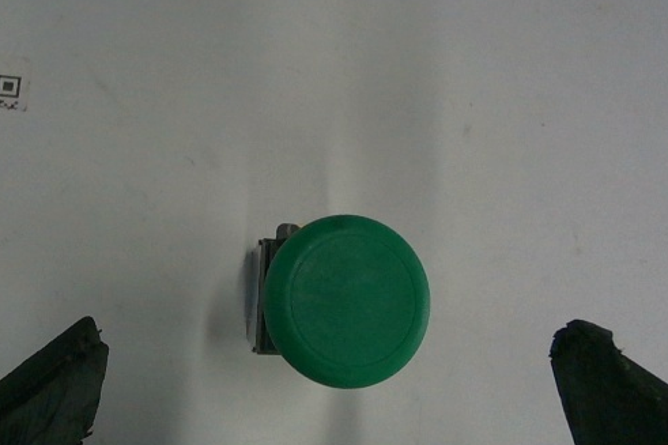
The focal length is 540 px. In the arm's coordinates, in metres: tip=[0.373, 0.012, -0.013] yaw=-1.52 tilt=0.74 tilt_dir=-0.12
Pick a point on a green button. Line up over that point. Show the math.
Green button: pixel (347, 302)
Going straight down, the gripper lands at: (310, 334)
Error right in the picture ≈ 0.008 m
Error up in the picture ≈ 0.008 m
Picture right, in the arm's axes = (cos(yaw), sin(yaw)) = (cos(-1.52), sin(-1.52)) = (0.051, -0.999)
Picture up, in the arm's axes = (-sin(yaw), cos(yaw)) = (0.999, 0.051)
Move = error right · picture right + error up · picture up = 0.008 · (0.051, -0.999) + 0.008 · (0.999, 0.051) = (0.008, -0.008) m
Goal = tip + move = (0.373, 0.012) + (0.008, -0.008) = (0.381, 0.004) m
Length of the move = √(0.008² + (-0.008)²) = 0.011 m
Lined up before moving (within 0.02 m)? 0.011 < 0.02, so yes
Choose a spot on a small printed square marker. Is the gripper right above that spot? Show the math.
Small printed square marker: pixel (6, 86)
Going straight down, the gripper lands at: (310, 334)
Error right in the picture ≈ -0.092 m
Error up in the picture ≈ 0.082 m
Picture right, in the arm's axes = (cos(yaw), sin(yaw)) = (cos(-1.52), sin(-1.52)) = (0.051, -0.999)
Picture up, in the arm's axes = (-sin(yaw), cos(yaw)) = (0.999, 0.051)
Move = error right · picture right + error up · picture up = -0.092 · (0.051, -0.999) + 0.082 · (0.999, 0.051) = (0.077, 0.096) m
Goal = tip + move = (0.373, 0.012) + (0.077, 0.096) = (0.450, 0.108) m
Length of the move = √(0.077² + 0.096²) = 0.123 m
Lined up (within 0.02 m)? 0.123 ≥ 0.02, so no
